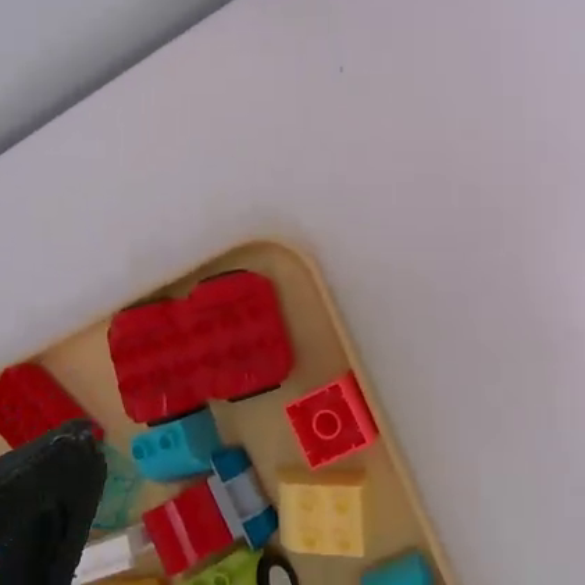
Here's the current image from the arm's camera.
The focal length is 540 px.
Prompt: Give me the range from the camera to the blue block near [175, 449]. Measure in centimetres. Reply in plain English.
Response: The blue block near [175, 449] appears at a camera distance of 26 centimetres.

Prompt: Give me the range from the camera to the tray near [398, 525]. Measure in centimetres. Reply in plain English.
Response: The tray near [398, 525] appears at a camera distance of 26 centimetres.

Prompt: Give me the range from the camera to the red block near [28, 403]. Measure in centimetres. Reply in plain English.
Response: The red block near [28, 403] appears at a camera distance of 30 centimetres.

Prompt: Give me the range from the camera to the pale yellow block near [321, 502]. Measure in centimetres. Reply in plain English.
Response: The pale yellow block near [321, 502] appears at a camera distance of 25 centimetres.

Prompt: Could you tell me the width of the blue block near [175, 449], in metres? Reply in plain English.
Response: Measured across, the blue block near [175, 449] comes to 0.04 metres.

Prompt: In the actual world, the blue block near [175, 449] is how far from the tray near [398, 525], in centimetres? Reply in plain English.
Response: The distance of the blue block near [175, 449] from the tray near [398, 525] is about 11 centimetres.

